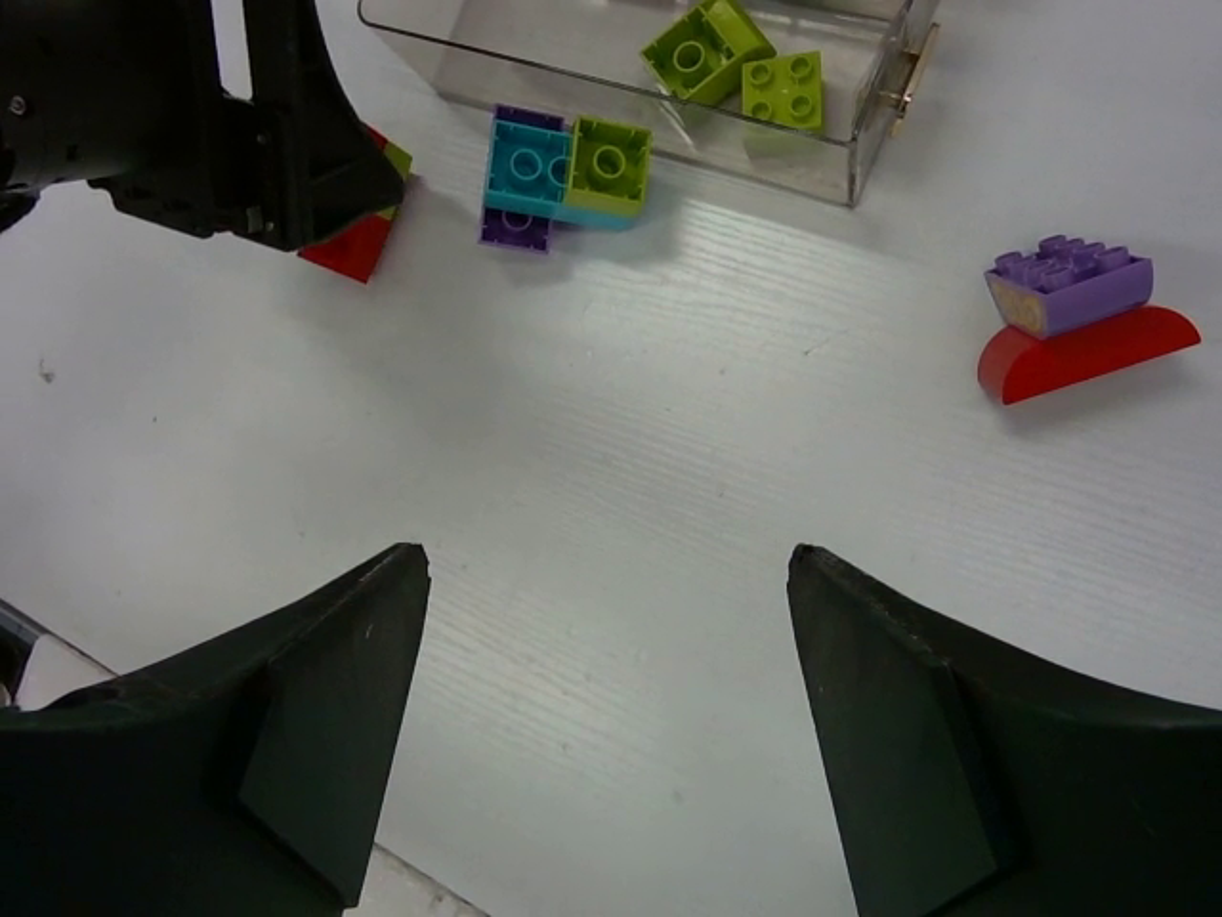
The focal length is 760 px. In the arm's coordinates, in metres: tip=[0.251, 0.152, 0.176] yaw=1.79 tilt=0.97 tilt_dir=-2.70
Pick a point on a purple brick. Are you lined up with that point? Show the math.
Purple brick: pixel (510, 230)
Going straight down, the gripper lands at: (742, 537)
Error right in the picture ≈ -0.096 m
Error up in the picture ≈ 0.135 m
Picture right, in the arm's axes = (cos(yaw), sin(yaw)) = (cos(1.79), sin(1.79)) = (-0.217, 0.976)
Picture up, in the arm's axes = (-sin(yaw), cos(yaw)) = (-0.976, -0.217)
Move = error right × picture right + error up × picture up = -0.096 × (-0.217, 0.976) + 0.135 × (-0.976, -0.217) = (-0.111, -0.123) m
Target = tip + move = (0.251, 0.152) + (-0.111, -0.123) = (0.140, 0.029) m
Distance to move = √((-0.111)² + (-0.123)²) = 0.166 m
Lined up (within 0.02 m)? 0.166 ≥ 0.02, so no
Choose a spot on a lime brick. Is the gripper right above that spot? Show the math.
Lime brick: pixel (697, 58)
Going straight down, the gripper lands at: (742, 537)
Error right in the picture ≈ -0.013 m
Error up in the picture ≈ 0.207 m
Picture right, in the arm's axes = (cos(yaw), sin(yaw)) = (cos(1.79), sin(1.79)) = (-0.217, 0.976)
Picture up, in the arm's axes = (-sin(yaw), cos(yaw)) = (-0.976, -0.217)
Move = error right × picture right + error up × picture up = -0.013 × (-0.217, 0.976) + 0.207 × (-0.976, -0.217) = (-0.199, -0.058) m
Target = tip + move = (0.251, 0.152) + (-0.199, -0.058) = (0.052, 0.094) m
Distance to move = √((-0.199)² + (-0.058)²) = 0.207 m
Lined up (within 0.02 m)? 0.207 ≥ 0.02, so no
